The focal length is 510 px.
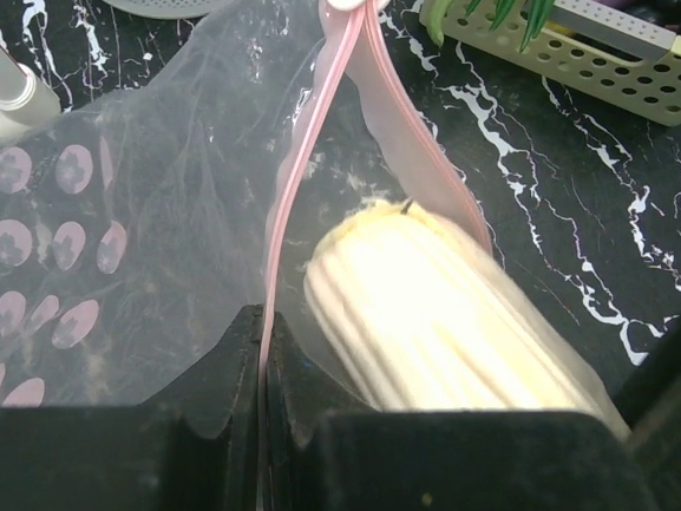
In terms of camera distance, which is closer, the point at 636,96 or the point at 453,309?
the point at 453,309

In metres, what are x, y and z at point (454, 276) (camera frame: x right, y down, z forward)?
(0.029, 0.006, 0.139)

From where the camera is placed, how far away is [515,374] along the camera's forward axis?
0.120 metres

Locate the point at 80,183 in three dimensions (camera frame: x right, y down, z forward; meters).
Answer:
(-0.175, -0.049, 0.325)

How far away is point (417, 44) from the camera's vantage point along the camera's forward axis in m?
0.382

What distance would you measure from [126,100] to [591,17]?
0.957 ft

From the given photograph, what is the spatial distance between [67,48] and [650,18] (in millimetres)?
387

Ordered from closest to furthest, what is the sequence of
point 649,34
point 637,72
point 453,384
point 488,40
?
point 453,384, point 649,34, point 637,72, point 488,40

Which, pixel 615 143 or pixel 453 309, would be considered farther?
pixel 615 143

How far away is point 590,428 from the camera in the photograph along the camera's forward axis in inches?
1.41

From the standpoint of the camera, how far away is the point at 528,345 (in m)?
0.127

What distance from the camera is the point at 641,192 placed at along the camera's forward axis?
0.375 meters

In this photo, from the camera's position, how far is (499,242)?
0.361 meters

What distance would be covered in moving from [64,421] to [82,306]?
323 mm

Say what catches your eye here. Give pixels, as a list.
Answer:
- narrow pale pink zipper strip (298, 174)

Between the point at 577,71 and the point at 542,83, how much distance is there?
0.085 ft

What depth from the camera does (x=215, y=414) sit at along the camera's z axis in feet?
0.237

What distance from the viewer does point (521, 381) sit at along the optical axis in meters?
0.119
